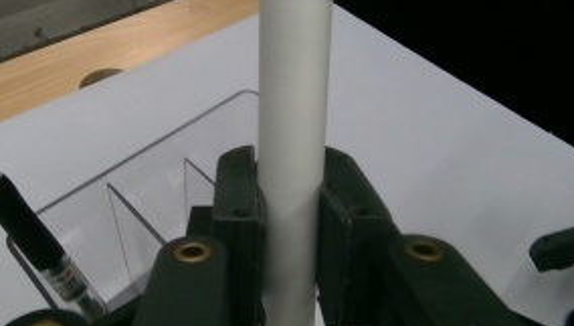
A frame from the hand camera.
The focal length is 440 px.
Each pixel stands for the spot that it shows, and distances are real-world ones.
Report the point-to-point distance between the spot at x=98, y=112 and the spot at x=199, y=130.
0.162 metres.

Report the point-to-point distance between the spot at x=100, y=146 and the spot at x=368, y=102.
0.224 metres.

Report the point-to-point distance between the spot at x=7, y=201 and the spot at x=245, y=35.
0.320 metres.

